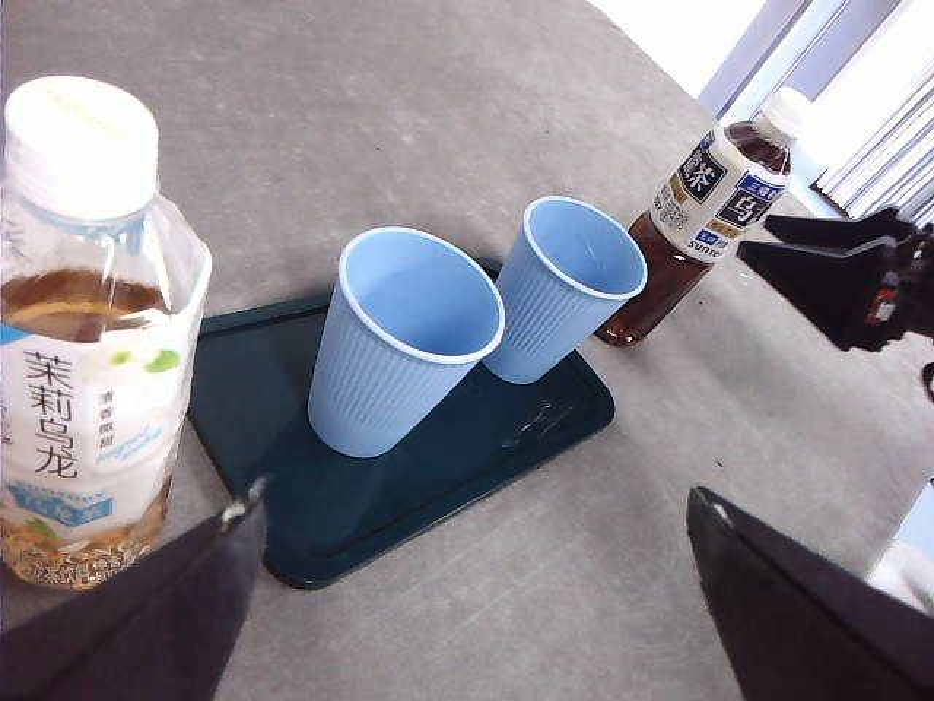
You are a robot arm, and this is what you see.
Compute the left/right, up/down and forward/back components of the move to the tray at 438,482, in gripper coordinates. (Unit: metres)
It's 0.024 metres left, 0.134 metres down and 0.227 metres forward in the gripper's frame.
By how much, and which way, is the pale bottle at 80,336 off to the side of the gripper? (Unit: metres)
My estimate is 0.098 metres left.
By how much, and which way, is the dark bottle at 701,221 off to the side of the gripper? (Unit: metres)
My estimate is 0.149 metres right.
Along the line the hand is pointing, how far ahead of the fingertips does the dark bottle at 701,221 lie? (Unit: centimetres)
Estimated 34.5 centimetres.
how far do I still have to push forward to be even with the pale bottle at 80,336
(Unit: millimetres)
Roughly 49 millimetres ahead of the tips.
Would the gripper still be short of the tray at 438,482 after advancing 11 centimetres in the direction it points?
Yes
